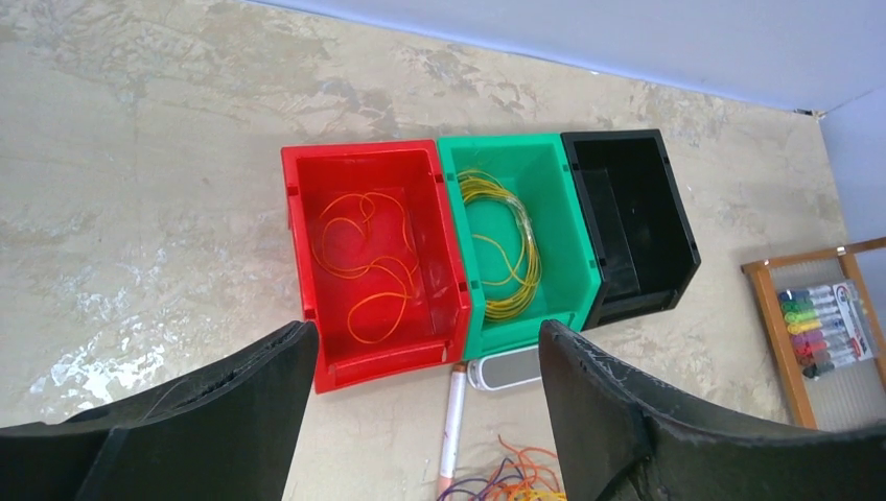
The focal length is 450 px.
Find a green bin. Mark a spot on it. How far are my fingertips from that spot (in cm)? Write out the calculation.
Where the fingertips would meet: at (426, 330), depth ≈ 14.8 cm
Green bin: at (521, 159), depth ≈ 42.4 cm
Forward = object depth - fingertip depth = 42.4 - 14.8 = 27.6 cm
Right of the fingertips ≈ 7.6 cm
Down from the fingertips ≈ -11.5 cm
Distance = sqrt(forward^2 + right^2 + down^2) = sqrt(27.6^2 + 7.6^2 + (-11.5)^2) = 30.9 cm
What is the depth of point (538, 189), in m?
0.44
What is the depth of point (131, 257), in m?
0.34
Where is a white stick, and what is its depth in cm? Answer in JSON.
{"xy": [457, 386], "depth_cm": 39.3}
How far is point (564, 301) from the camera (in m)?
0.42
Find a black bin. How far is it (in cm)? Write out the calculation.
Pixel: (623, 174)
Opposite edges: (622, 132), (644, 313)
Size in the image = sqrt((644 - 622)^2 + (313 - 132)^2) = 182 px
Physical size ≈ 18.0 cm
Depth = focal length * physical size / size in the image = 450 * 18.0 / 182 = 44.5 cm
